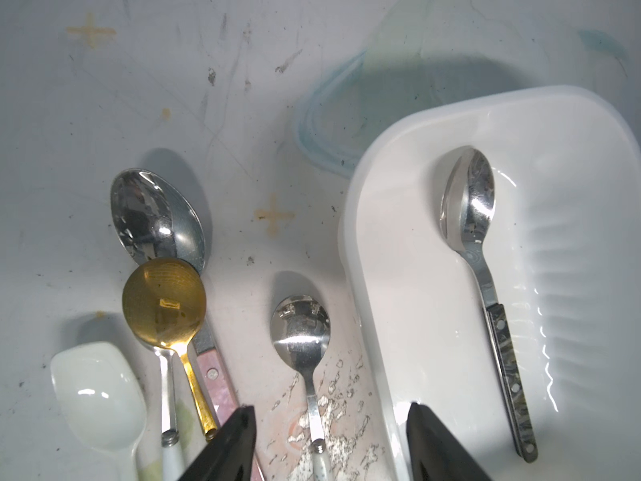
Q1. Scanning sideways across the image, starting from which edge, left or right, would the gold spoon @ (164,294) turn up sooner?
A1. left

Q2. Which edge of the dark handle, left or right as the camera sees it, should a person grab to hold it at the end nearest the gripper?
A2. left

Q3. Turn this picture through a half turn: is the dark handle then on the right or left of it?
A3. left

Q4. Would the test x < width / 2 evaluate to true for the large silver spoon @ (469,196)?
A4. no

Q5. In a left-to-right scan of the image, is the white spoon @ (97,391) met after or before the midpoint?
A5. before

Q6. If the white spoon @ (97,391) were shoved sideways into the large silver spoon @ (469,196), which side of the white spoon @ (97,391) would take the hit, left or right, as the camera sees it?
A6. right

